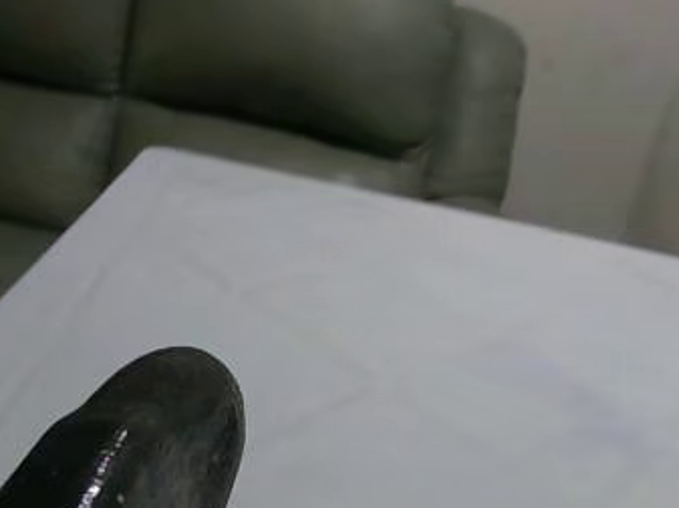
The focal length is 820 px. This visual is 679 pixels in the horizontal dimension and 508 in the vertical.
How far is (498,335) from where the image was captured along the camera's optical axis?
48.0 cm

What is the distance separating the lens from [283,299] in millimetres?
460

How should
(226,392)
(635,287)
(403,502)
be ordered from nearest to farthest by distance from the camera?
(226,392) < (403,502) < (635,287)

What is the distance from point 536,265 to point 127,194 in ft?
1.053

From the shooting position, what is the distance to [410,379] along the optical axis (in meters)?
0.395

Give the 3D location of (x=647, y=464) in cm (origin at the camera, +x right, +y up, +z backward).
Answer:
(14.4, -9.8, -35.8)

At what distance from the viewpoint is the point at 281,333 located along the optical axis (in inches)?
16.39

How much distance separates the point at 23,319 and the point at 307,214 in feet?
1.011

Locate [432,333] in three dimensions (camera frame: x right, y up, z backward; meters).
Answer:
(0.054, -0.045, -0.462)

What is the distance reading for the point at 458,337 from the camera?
0.463m

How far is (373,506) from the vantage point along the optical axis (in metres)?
0.284

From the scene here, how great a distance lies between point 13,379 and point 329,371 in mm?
135

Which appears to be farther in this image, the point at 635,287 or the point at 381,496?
the point at 635,287

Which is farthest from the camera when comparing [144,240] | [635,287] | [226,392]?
[635,287]

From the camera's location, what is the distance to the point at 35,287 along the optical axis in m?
0.408

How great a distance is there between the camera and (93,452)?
73 mm

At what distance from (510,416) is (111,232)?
26.6 cm

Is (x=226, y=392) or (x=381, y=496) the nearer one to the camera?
(x=226, y=392)

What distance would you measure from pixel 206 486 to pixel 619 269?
66.8 centimetres

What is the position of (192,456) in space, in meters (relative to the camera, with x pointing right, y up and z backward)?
(-0.015, -0.021, -0.085)

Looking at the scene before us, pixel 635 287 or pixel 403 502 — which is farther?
pixel 635 287

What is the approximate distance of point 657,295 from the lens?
0.650 metres
